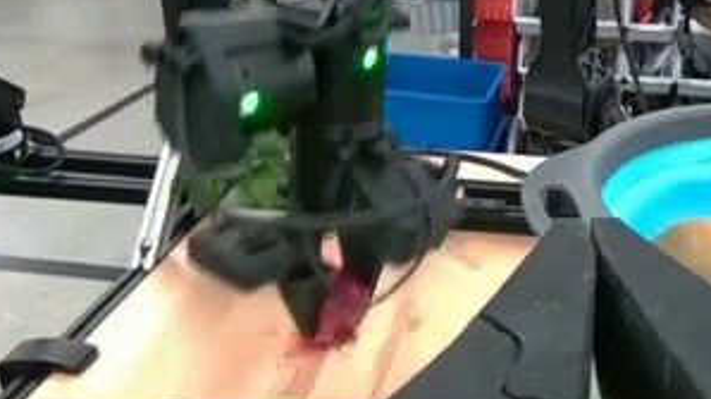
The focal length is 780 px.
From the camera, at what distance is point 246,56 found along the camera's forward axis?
1.302 feet

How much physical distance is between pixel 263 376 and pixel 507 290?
1.692 ft

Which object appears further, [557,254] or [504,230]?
[504,230]

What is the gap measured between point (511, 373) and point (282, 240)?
0.401 m

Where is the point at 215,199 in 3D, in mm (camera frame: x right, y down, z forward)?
(-106, -2, 648)

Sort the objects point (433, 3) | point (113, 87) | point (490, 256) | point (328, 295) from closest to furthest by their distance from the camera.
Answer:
point (328, 295)
point (490, 256)
point (433, 3)
point (113, 87)

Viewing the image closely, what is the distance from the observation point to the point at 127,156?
2.901 ft

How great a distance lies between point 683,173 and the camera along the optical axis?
361mm

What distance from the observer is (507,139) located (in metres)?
2.417

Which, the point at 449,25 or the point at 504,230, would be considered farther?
the point at 449,25

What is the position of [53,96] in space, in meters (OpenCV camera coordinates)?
(-1.185, -0.425, 3.372)

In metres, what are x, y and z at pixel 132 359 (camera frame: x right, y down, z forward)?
(-0.153, 0.112, 0.608)

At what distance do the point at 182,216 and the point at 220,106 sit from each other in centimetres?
38.5

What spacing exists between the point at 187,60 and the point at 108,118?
2.901 metres

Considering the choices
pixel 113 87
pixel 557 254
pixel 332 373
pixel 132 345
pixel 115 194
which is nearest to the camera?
pixel 557 254

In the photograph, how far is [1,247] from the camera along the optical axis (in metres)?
2.474

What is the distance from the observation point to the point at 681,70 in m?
2.124

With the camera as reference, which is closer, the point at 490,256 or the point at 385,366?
the point at 385,366

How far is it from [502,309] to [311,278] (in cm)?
42.1

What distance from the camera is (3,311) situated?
2173 millimetres

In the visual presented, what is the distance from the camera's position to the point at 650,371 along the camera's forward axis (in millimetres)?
72

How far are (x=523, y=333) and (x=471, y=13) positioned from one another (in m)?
2.694

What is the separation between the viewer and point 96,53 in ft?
12.572
